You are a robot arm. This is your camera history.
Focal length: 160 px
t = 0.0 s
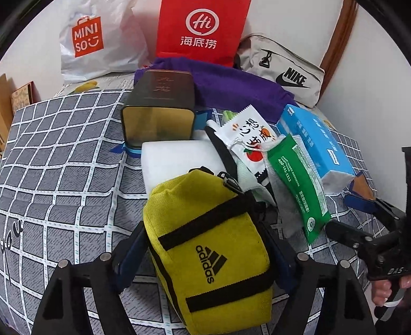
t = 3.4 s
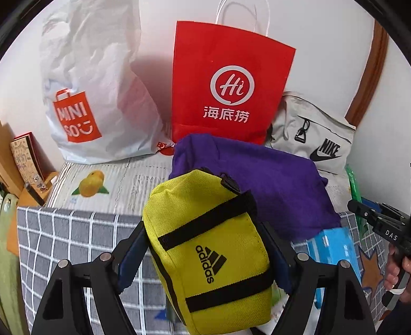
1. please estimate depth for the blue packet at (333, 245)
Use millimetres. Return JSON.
{"answer_mm": 186}
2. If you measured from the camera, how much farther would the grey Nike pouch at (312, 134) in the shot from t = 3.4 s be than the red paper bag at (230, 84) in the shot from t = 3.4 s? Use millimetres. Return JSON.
{"answer_mm": 73}
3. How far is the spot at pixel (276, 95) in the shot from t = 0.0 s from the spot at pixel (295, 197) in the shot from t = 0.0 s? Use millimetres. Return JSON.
{"answer_mm": 349}
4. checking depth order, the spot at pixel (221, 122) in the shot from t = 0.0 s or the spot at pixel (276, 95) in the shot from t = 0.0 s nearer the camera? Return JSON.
{"answer": "spot at pixel (221, 122) in the shot from t = 0.0 s"}
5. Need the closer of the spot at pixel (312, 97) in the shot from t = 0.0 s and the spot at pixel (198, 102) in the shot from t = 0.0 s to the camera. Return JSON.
{"answer": "spot at pixel (198, 102) in the shot from t = 0.0 s"}
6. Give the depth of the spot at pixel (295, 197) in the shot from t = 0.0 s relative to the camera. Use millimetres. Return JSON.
{"answer_mm": 153}
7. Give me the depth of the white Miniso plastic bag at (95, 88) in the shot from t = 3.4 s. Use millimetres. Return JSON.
{"answer_mm": 171}
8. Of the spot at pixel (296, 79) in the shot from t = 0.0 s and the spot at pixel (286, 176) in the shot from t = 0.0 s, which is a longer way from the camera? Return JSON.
{"answer": "spot at pixel (296, 79) in the shot from t = 0.0 s"}
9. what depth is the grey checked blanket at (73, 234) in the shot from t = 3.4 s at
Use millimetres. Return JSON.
{"answer_mm": 177}
